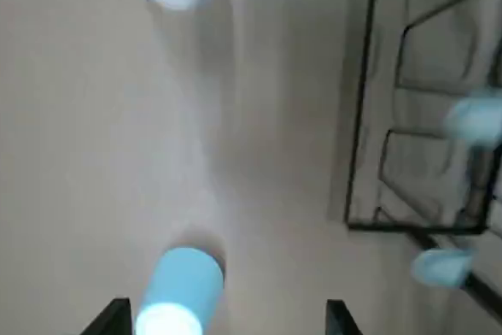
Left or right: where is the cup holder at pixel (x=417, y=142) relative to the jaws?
Right.

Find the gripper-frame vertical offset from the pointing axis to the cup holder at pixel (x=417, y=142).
Up by 8.2cm.

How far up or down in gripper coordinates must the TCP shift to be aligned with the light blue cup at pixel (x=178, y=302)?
Down by 5.0cm.

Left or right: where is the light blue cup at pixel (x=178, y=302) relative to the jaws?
Left.

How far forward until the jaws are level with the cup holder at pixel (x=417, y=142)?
15.8cm.

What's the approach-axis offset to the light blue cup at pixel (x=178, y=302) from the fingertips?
11.1cm.

